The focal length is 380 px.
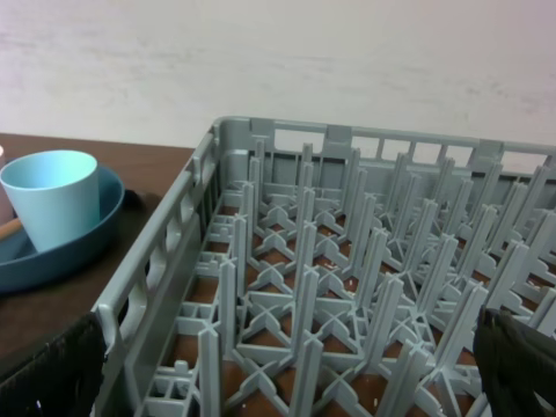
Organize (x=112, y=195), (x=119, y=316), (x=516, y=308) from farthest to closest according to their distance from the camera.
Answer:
(x=112, y=195)
(x=516, y=308)
(x=119, y=316)

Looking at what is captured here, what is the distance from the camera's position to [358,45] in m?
0.528

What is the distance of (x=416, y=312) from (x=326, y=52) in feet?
1.258

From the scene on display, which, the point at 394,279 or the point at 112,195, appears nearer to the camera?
the point at 394,279

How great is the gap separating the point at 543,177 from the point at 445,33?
243 millimetres

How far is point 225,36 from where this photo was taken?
53.0 centimetres

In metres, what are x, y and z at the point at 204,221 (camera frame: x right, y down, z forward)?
(-0.073, 0.013, 0.376)

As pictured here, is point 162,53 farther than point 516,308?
Yes

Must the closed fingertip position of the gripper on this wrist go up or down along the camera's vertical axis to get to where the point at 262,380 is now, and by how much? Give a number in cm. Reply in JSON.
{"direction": "down", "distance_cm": 7.7}

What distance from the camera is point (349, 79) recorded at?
1.805 ft

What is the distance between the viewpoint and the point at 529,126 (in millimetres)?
571

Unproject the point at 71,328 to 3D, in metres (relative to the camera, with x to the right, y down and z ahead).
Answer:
(-0.047, 0.027, 0.086)

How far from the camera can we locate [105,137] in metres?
0.614

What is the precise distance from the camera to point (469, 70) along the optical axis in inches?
21.10

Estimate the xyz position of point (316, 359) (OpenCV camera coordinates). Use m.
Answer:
(0.021, 0.082, 0.203)

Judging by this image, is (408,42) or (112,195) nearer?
(112,195)

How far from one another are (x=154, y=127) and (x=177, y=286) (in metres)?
0.386

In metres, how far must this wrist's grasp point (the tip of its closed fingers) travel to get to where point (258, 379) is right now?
0.168

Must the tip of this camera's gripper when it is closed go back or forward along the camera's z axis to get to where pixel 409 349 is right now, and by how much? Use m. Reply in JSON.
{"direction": "forward", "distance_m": 0.124}

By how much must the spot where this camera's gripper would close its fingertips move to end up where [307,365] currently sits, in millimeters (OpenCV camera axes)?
(15, 51, 110)

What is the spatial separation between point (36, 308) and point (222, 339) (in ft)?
0.542

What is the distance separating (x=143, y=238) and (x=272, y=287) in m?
0.133

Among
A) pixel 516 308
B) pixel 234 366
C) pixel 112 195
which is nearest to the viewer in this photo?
pixel 234 366

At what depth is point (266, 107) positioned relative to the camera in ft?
1.891

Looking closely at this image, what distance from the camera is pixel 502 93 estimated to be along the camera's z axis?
54.9 cm

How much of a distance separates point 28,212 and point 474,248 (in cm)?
39.4

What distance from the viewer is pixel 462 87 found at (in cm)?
54.8
